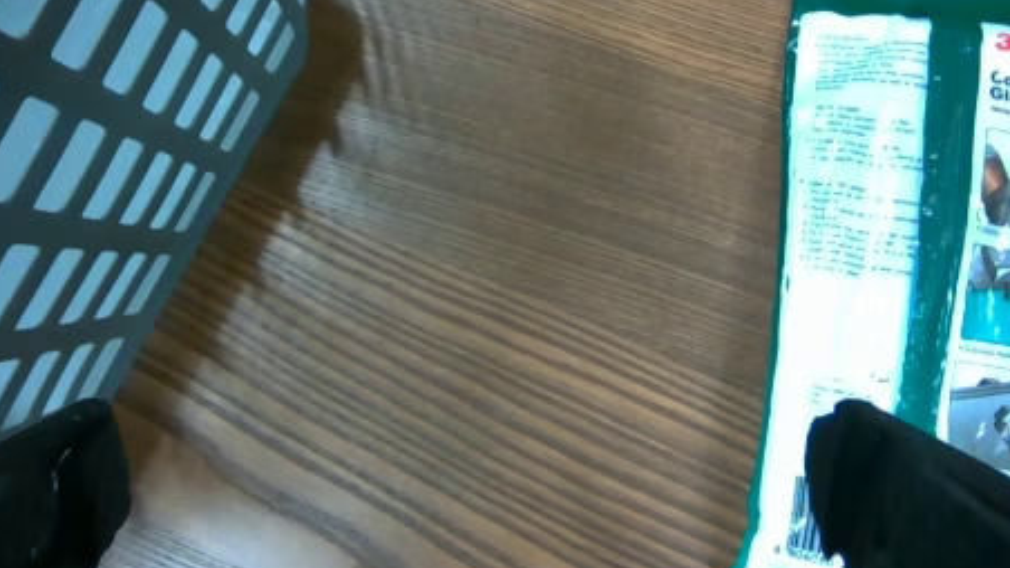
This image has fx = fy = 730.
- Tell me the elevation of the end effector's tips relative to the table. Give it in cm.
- 22.2 cm
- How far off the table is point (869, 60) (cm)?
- 1.6 cm
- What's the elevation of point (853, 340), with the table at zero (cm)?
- 2.1 cm
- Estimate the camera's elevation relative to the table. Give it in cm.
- 32.2 cm
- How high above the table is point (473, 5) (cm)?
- 0.0 cm
